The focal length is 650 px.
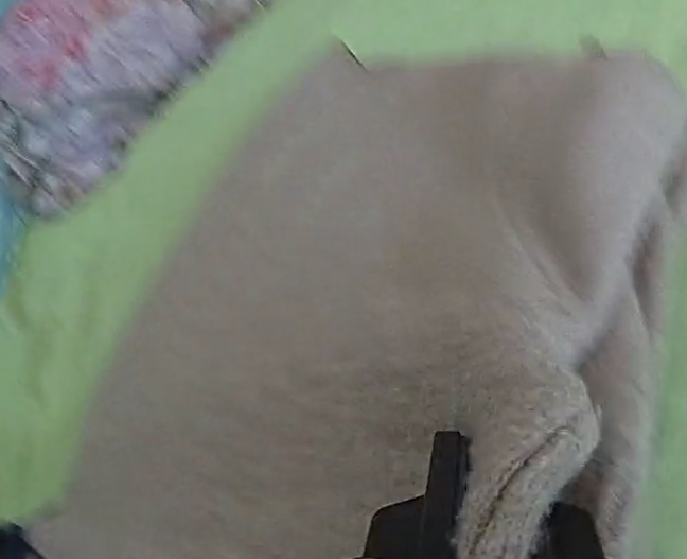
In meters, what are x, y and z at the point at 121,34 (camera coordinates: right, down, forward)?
(-0.228, -0.236, 0.587)

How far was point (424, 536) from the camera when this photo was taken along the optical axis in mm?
89

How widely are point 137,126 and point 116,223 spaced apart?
157mm

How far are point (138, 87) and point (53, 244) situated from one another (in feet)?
0.576

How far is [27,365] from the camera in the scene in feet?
1.399

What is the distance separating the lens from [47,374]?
405 mm

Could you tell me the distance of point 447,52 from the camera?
0.395m

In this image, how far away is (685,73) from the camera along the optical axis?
0.274m

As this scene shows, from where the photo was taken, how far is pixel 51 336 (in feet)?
1.440

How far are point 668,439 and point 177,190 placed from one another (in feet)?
1.306

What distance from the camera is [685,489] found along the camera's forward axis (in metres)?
0.165

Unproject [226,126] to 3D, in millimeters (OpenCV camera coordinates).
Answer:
(-97, -121, 508)

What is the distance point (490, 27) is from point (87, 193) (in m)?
0.404

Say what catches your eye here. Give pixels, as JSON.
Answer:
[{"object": "grey garment", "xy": [376, 304]}]

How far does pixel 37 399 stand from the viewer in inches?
15.44
